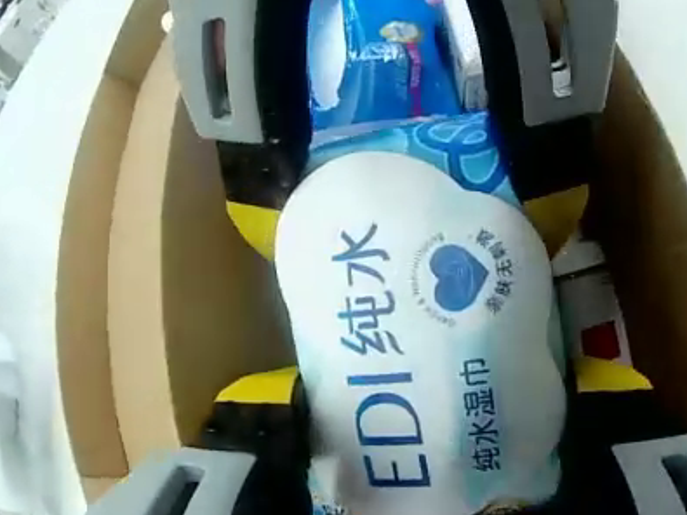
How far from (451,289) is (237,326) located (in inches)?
3.21

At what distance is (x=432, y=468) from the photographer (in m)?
0.084

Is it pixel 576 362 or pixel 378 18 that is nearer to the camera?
pixel 576 362

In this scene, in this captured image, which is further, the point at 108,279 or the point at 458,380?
the point at 108,279

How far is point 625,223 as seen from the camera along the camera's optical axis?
10.1cm

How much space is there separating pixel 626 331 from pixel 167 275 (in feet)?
0.537

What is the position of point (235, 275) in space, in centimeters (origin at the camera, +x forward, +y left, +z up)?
(13.8, 4.2, -0.8)

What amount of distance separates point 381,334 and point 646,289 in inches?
3.55

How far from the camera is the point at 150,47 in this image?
22.3 centimetres

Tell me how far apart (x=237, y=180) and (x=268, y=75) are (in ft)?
0.109

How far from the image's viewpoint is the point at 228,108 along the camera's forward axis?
0.088m

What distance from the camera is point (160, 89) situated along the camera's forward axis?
0.522 feet

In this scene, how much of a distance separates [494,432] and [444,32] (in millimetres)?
157

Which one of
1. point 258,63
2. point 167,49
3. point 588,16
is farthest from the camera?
point 167,49

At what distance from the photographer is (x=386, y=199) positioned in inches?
3.84

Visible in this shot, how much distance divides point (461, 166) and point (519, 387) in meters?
0.060

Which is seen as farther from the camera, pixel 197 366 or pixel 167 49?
pixel 167 49

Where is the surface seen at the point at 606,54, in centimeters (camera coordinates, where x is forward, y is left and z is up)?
(5.5, -5.5, 4.3)

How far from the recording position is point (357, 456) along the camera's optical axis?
0.091m

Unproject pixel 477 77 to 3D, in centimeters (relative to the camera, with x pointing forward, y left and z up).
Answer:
(12.0, -4.9, 6.7)

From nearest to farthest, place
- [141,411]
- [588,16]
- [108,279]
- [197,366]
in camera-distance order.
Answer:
[588,16], [197,366], [141,411], [108,279]

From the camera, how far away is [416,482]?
0.085m

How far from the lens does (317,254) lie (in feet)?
0.336
